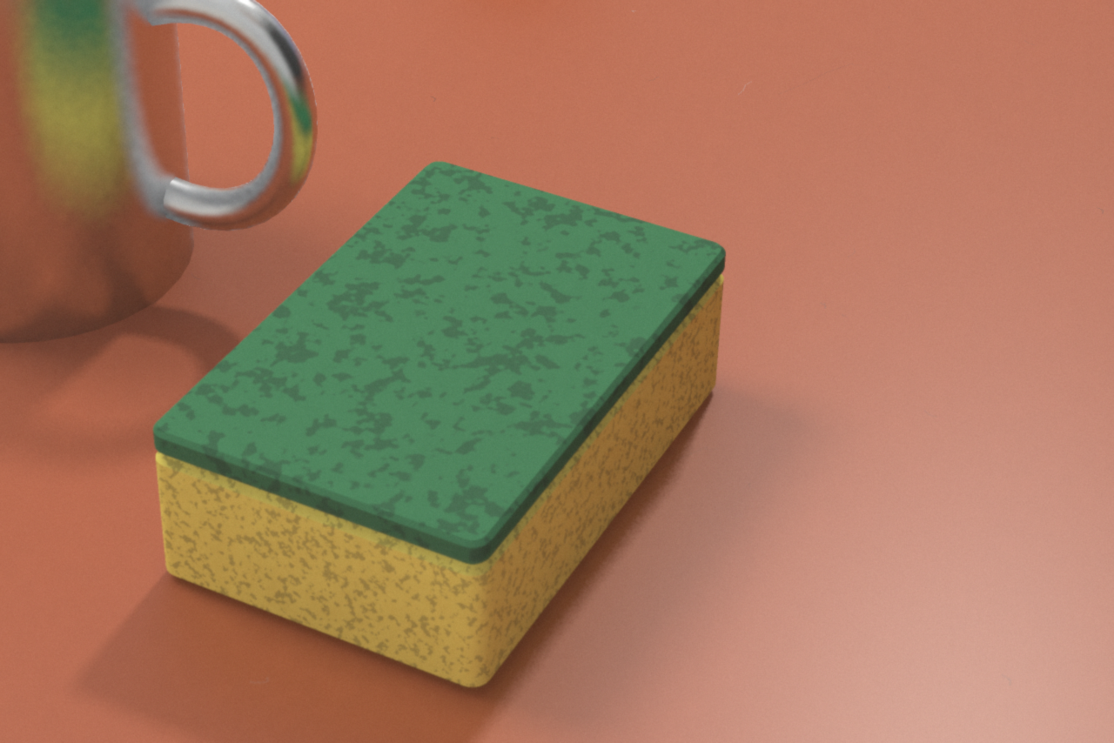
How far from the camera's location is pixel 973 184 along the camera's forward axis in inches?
24.88

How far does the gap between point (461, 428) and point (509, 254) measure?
0.201ft

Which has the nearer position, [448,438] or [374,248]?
[448,438]

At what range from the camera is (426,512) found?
1.523ft

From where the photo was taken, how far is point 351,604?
0.482 m

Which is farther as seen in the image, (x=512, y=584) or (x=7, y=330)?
(x=7, y=330)

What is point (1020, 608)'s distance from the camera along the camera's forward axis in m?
0.504

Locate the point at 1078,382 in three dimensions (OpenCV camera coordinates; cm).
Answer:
(11.9, 0.2, 56.6)

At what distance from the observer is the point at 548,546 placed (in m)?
0.489

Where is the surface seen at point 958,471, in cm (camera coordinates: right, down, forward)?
(8.7, 2.2, 53.9)

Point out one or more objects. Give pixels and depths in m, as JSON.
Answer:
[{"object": "sponge", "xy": [441, 418], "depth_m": 0.487}]

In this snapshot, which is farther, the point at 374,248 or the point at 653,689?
the point at 374,248

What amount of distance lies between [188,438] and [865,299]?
0.605 ft

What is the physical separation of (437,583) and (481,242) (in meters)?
0.098

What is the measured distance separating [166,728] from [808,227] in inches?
8.80

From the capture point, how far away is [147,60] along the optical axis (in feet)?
1.800

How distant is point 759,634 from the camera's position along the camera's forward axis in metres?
0.496

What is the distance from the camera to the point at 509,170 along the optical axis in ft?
2.075
